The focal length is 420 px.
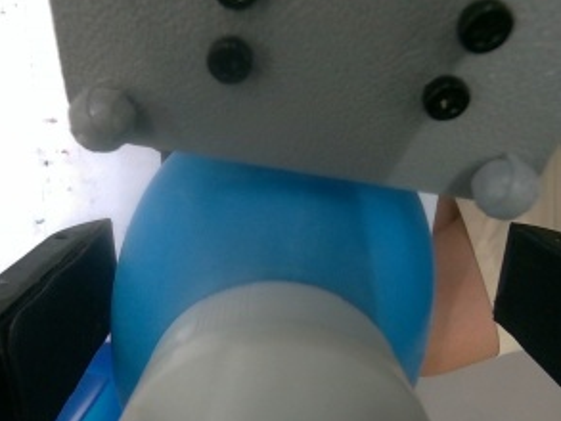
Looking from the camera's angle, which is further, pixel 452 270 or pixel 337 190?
pixel 452 270

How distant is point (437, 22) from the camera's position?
0.063 m

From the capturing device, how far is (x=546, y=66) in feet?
0.216

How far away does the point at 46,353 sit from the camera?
6.8 cm

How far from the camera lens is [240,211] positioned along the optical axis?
7.7 cm

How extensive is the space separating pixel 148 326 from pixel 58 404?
0.066ft

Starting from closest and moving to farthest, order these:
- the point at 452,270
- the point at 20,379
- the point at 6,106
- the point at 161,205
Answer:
the point at 20,379, the point at 161,205, the point at 6,106, the point at 452,270

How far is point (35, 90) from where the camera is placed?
29.0 centimetres

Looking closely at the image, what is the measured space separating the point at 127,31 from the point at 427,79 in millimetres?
50

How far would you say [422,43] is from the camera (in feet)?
0.212

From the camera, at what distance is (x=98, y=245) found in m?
0.086

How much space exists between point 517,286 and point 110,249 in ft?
0.288

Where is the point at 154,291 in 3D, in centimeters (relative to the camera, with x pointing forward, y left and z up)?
(7.8, 2.4, -1.5)

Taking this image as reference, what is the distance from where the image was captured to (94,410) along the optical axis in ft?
0.859

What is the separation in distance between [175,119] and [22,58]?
28.0 cm

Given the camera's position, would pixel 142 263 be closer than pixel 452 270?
Yes

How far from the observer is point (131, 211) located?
0.315 metres

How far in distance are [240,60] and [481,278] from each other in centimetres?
44.1

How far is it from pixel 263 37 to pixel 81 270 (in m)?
0.055

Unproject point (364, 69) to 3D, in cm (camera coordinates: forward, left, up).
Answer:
(6.9, -1.4, 2.3)

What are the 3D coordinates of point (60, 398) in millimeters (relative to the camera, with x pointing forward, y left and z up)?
(72, 39, -34)

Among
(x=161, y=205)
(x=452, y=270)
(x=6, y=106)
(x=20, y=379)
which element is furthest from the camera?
(x=452, y=270)

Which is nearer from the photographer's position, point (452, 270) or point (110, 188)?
point (110, 188)
